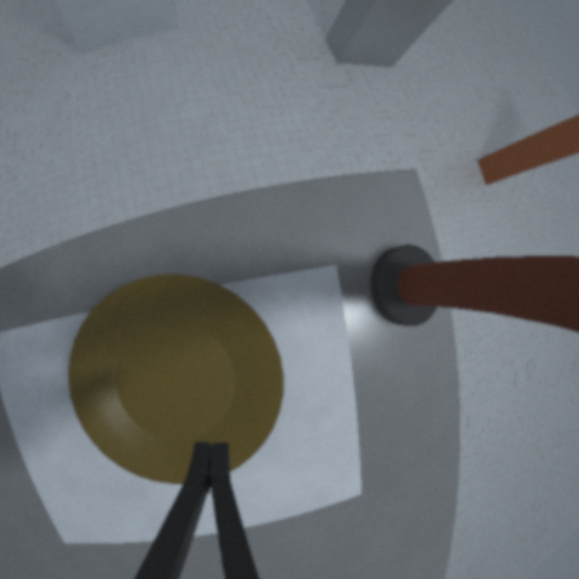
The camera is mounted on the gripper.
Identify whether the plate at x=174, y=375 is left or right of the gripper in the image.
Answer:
Left
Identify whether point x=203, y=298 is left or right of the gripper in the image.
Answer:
Left
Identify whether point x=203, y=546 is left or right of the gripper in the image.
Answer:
Left
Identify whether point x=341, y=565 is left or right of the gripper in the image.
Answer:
Right
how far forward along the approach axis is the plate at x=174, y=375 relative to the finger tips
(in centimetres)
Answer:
14.8 centimetres
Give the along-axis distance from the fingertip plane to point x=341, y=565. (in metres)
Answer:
0.093 metres
